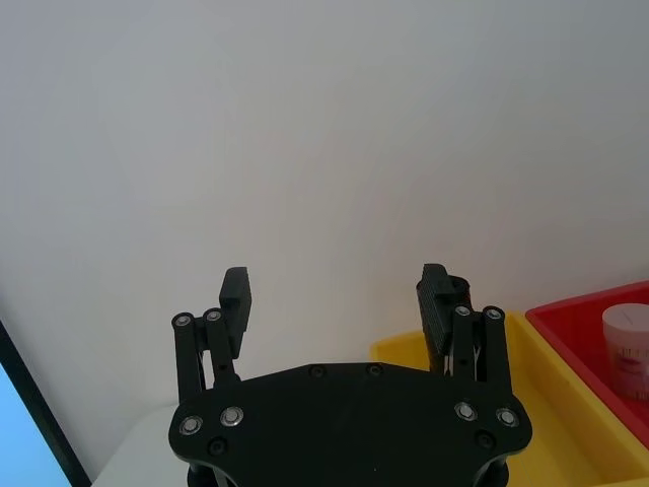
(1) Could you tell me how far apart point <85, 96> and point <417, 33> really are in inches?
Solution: about 14.5 inches
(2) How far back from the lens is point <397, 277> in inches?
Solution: about 20.0 inches
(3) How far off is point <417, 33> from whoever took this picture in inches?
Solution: about 16.5 inches
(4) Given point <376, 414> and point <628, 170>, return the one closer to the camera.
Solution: point <376, 414>
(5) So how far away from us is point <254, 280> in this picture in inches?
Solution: about 19.8 inches
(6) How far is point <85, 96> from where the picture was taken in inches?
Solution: about 17.3 inches
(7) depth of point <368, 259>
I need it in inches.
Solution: about 19.7 inches
